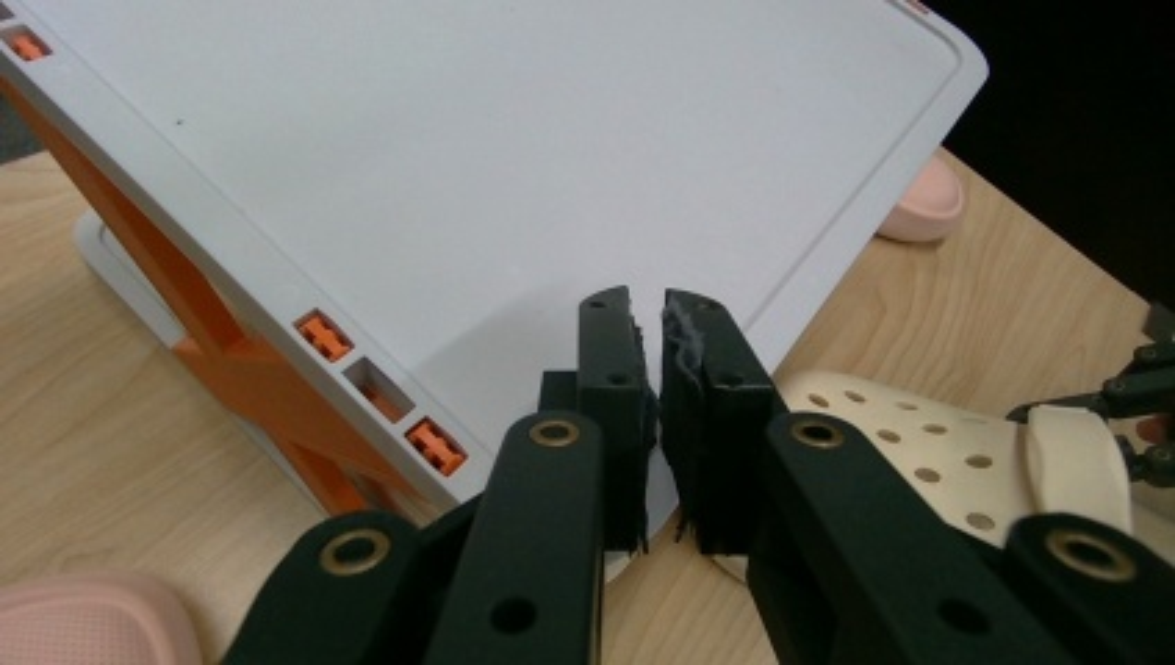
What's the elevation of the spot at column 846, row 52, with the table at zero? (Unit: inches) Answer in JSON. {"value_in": 6.7}
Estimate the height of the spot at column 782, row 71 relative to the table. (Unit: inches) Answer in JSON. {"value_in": 6.7}
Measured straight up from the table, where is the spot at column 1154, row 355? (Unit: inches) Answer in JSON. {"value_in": 3.9}
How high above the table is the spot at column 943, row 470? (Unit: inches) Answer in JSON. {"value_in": 2.8}
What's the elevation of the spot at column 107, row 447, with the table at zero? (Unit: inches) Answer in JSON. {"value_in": 0.0}
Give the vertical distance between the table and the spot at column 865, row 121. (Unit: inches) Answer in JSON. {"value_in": 6.7}
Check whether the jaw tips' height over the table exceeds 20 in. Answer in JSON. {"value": false}
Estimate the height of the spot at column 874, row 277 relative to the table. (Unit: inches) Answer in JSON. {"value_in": 0.0}
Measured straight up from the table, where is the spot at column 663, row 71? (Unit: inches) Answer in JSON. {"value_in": 6.7}
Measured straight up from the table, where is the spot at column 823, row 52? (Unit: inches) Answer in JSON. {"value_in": 6.7}
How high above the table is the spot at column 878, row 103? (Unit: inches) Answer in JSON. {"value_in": 6.7}
